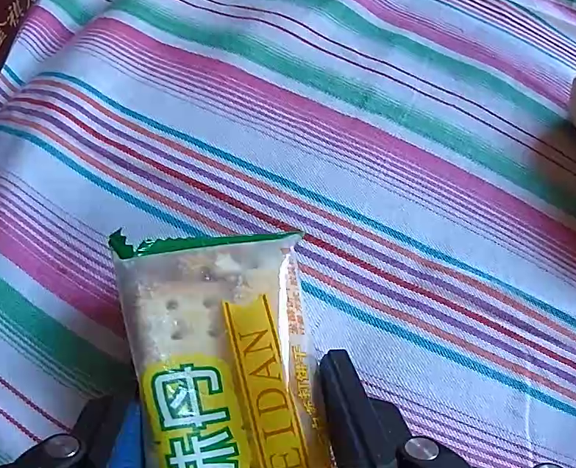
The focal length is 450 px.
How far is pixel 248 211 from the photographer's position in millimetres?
145

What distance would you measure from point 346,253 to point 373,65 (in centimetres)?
9.0

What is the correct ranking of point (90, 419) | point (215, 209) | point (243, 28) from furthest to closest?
1. point (243, 28)
2. point (215, 209)
3. point (90, 419)

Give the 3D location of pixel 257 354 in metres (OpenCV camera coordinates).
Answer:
(-0.007, 0.028, 0.102)

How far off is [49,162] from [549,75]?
0.233m

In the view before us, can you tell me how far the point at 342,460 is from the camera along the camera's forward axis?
8.7cm

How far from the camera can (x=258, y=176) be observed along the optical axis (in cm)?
15.2

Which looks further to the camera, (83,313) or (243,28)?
(243,28)

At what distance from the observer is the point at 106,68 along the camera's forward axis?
164 mm

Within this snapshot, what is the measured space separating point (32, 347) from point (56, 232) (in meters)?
0.039

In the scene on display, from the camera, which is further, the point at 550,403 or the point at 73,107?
the point at 73,107

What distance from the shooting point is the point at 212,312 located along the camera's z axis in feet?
0.343

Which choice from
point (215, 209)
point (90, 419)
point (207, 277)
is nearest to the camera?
point (90, 419)

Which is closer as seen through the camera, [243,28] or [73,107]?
[73,107]

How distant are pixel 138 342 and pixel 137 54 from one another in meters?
0.128

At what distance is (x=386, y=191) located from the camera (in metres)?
0.155

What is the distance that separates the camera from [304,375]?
0.337 ft

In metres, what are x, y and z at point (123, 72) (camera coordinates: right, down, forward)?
(-0.065, -0.066, 0.166)

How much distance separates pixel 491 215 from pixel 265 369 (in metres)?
0.104

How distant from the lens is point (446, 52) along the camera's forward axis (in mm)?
194

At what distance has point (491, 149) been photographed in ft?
0.557

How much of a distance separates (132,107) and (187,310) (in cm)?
9.4

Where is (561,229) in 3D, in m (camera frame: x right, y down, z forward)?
(0.109, -0.002, 0.156)
